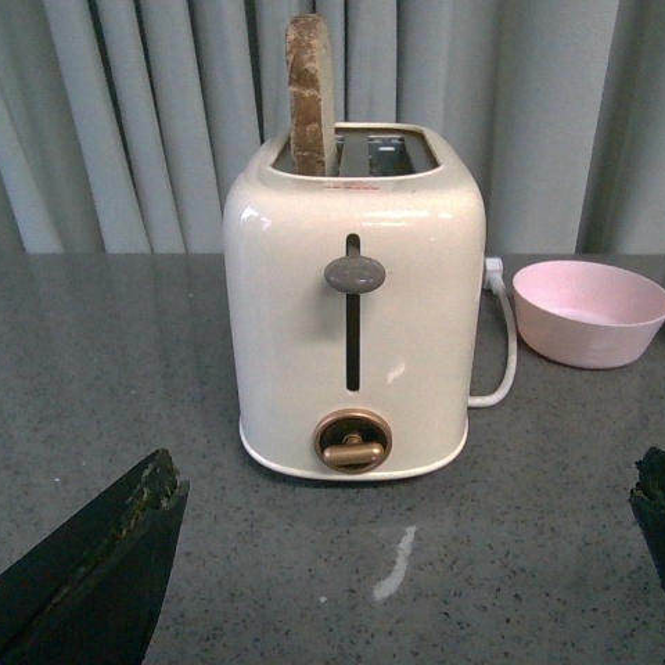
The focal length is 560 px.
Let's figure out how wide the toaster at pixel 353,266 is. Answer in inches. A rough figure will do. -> 5 in
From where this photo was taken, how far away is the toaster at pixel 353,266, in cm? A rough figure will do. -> 22 cm
